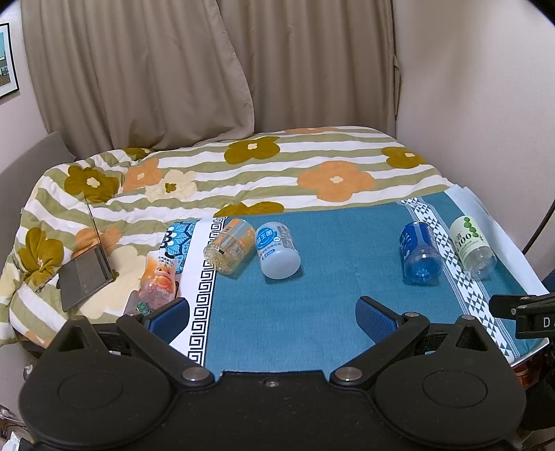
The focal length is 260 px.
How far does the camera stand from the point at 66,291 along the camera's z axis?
0.643m

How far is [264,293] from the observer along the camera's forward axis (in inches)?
15.43

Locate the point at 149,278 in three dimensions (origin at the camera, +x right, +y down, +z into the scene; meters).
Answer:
(-0.183, 0.057, 0.353)

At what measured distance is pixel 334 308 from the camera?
1.176 ft

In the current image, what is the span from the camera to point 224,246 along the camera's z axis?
0.394 m

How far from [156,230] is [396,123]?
4.801 ft

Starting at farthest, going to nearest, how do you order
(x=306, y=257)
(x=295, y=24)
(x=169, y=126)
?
(x=169, y=126) → (x=295, y=24) → (x=306, y=257)

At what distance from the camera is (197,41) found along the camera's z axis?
39.02 inches

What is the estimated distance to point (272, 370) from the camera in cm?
30.0

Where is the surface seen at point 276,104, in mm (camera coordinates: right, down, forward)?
(26, -797, 1374)

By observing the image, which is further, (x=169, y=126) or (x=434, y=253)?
(x=169, y=126)

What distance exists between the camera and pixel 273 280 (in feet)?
1.338

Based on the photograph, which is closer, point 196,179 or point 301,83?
point 196,179

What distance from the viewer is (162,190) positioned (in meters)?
1.043

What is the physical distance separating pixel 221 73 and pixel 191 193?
0.684m

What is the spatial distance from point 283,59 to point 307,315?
1.395 metres

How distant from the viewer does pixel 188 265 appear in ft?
1.472

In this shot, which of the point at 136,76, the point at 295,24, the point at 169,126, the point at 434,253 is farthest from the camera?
the point at 169,126

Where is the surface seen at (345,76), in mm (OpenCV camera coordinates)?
(429, -964, 1256)

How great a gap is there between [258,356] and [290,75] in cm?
145.5

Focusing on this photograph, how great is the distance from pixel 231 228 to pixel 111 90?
140.5 centimetres

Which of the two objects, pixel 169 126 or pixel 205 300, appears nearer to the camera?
pixel 205 300

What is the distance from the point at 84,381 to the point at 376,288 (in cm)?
39.0
